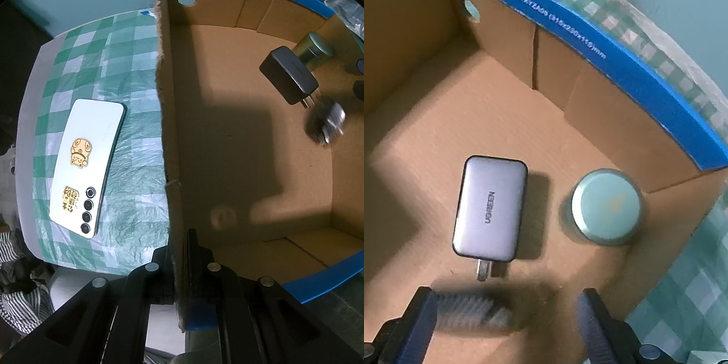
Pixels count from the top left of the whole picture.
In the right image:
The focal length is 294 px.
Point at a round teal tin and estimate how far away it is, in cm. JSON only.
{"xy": [607, 207], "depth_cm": 15.5}
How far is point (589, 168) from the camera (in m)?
0.222
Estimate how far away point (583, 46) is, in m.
0.130
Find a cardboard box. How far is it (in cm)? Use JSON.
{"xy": [618, 70], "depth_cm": 12.6}
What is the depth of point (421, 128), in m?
0.229
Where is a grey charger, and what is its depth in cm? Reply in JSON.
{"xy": [490, 214], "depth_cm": 18.4}
